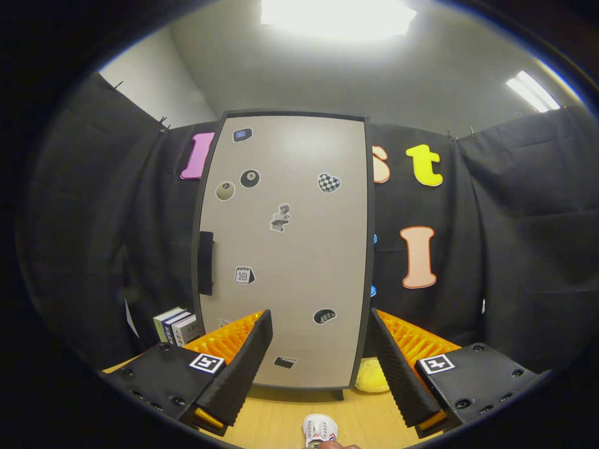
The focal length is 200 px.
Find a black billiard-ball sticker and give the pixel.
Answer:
(249, 178)

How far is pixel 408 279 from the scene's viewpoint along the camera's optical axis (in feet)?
2.212

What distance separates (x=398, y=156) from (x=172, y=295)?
123.5 cm

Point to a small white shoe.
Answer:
(320, 429)

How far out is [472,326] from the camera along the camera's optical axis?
525 mm

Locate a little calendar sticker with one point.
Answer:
(244, 275)

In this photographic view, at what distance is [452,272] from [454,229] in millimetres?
199

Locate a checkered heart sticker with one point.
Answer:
(328,183)

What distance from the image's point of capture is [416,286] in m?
0.665

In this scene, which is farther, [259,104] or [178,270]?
[259,104]

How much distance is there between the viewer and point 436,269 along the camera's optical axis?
0.658 m

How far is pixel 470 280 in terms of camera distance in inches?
23.25

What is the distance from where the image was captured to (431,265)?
66.5 centimetres

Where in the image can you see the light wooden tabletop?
[272, 424]

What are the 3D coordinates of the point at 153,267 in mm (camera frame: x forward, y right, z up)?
(773, -706, -221)

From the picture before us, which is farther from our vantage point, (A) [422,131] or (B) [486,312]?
(A) [422,131]

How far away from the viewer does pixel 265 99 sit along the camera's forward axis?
182.9 cm

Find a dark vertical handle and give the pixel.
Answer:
(206,262)

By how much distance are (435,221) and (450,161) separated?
35.2 centimetres

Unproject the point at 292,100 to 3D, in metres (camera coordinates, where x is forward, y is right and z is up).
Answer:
(1.814, -0.124, 1.532)

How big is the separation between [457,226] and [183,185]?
1236mm

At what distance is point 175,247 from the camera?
0.811 metres

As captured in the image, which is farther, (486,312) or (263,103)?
(263,103)
